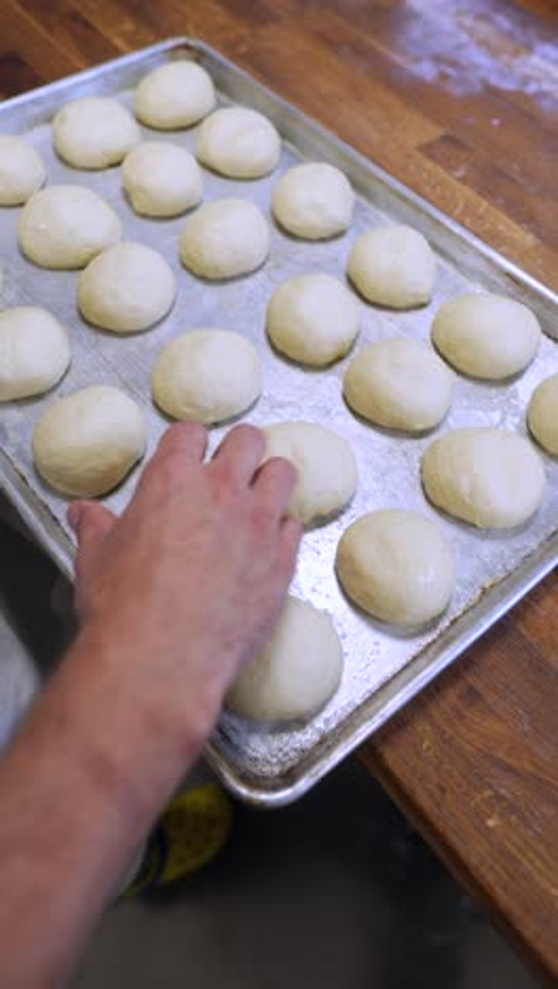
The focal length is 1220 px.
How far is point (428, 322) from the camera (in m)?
0.936
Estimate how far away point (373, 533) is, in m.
0.781
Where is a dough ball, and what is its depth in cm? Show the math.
Position in the image: (290, 668)
Endpoints: (254, 719), (328, 616)
Size in pixels = sqrt((328 - 254)**2 + (719 - 616)**2) = 127 px
Physical size ~ 7.5 cm
Distance from the camera = focal length * physical size / size in pixels = 1220 * 7.5 / 127 = 72.0 cm
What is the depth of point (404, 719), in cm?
72.2
